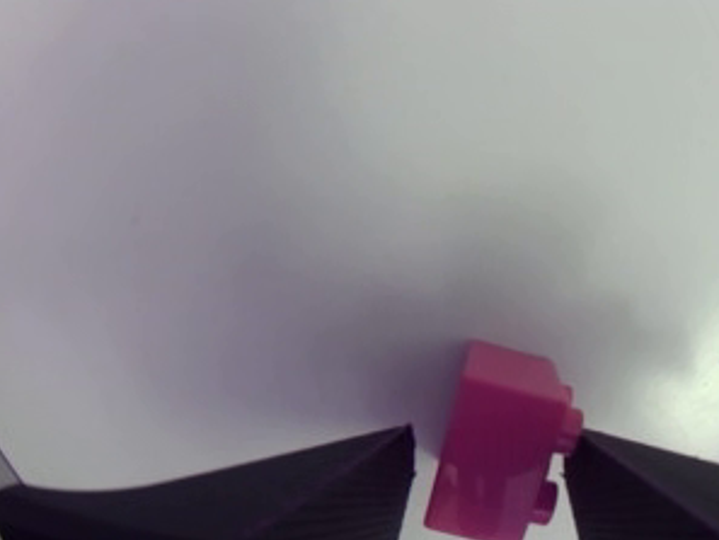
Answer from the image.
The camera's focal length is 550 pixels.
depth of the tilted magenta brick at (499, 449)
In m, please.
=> 0.092 m
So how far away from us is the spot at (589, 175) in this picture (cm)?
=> 11.2 cm
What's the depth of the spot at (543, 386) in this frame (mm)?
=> 95 mm
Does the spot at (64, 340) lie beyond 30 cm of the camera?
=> no
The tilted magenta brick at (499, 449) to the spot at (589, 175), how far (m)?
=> 0.062 m
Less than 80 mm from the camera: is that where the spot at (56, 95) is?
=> no
